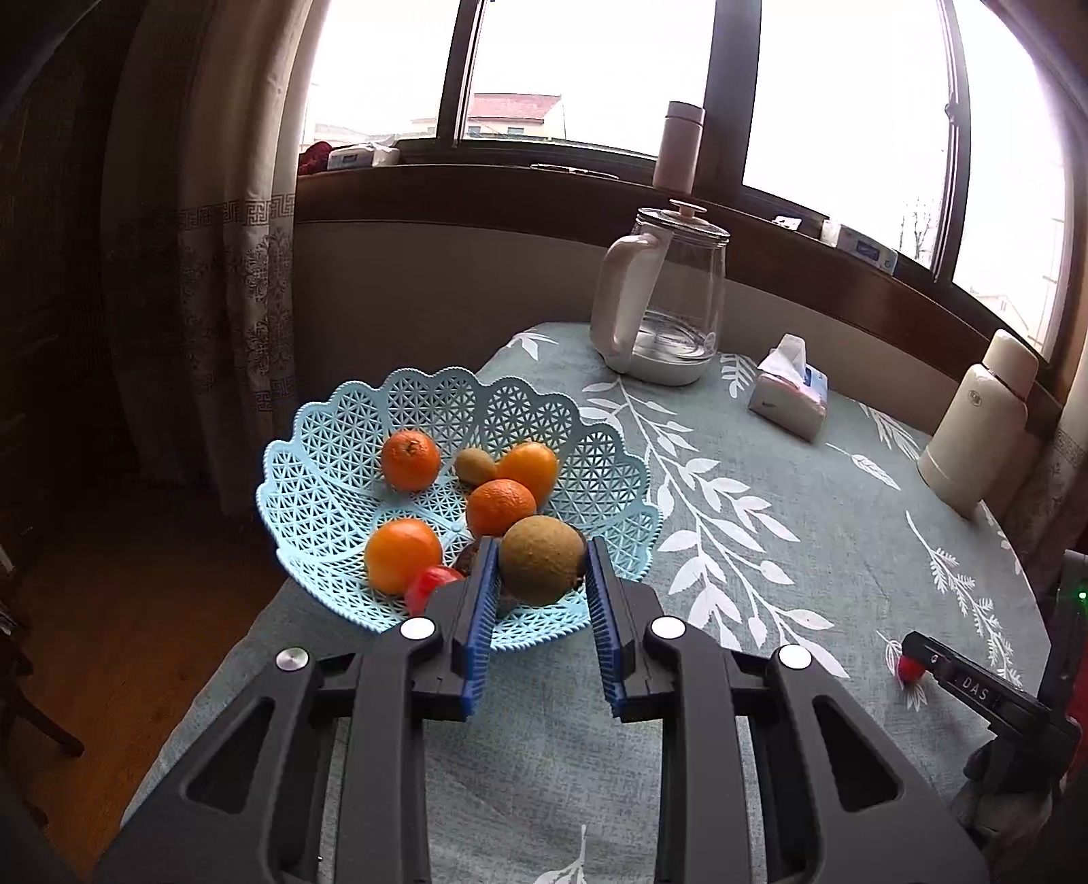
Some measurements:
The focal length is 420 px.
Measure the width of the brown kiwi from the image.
2 cm
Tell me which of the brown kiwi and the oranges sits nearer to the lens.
the brown kiwi
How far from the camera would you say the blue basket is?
23 cm
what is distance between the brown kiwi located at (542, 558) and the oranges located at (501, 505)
12 cm
